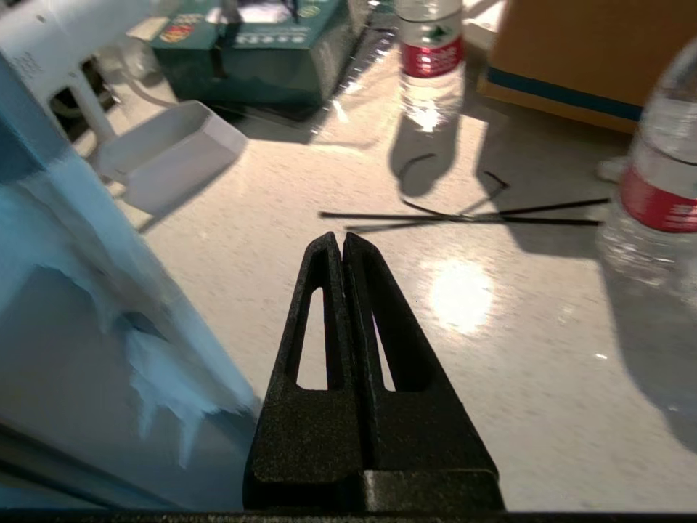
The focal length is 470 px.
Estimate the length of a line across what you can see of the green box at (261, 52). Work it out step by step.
Physical size ≈ 25.1 cm
Opposite edges: (155, 52), (351, 52)
Apparent size = 351 - 155 = 196 px
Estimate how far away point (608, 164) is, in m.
0.42
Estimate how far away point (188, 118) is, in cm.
55.3
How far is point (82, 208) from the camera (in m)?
0.11
